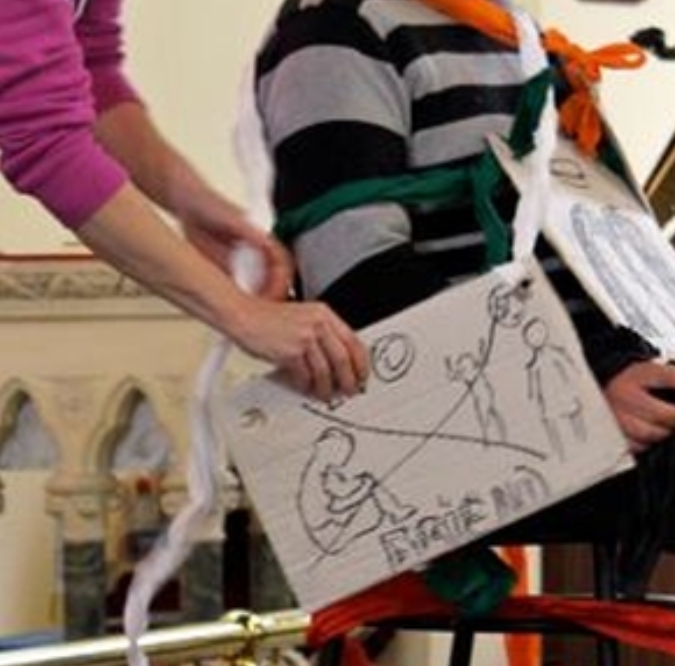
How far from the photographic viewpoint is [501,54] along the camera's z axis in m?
5.16

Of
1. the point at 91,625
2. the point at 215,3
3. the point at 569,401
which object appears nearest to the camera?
the point at 569,401

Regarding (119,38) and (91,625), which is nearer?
(119,38)

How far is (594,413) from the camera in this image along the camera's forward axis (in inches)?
189

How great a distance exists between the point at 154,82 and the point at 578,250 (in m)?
9.56

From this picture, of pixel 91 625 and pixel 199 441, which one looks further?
pixel 91 625

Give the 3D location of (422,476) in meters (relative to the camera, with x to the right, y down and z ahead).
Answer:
(0.08, 0.13, 4.91)

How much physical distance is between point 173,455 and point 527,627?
526 centimetres

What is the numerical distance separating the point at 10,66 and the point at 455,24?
2.63 ft

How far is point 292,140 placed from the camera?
5017mm

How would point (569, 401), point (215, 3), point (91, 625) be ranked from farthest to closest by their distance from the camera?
1. point (215, 3)
2. point (91, 625)
3. point (569, 401)

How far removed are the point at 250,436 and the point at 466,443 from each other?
207 millimetres

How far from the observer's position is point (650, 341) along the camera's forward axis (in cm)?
497

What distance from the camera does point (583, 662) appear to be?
990 cm

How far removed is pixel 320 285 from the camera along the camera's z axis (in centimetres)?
502

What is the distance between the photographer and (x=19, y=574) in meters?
13.5

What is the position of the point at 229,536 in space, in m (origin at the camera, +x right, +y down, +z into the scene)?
(-0.23, 0.44, 11.96)

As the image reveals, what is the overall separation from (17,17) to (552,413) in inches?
27.0

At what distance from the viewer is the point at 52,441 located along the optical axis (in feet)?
33.6

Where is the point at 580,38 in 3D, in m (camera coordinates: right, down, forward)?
(0.72, -0.87, 16.49)

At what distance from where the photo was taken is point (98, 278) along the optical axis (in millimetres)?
10161

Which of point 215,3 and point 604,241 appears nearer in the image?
point 604,241

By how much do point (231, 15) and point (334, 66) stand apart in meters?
9.91
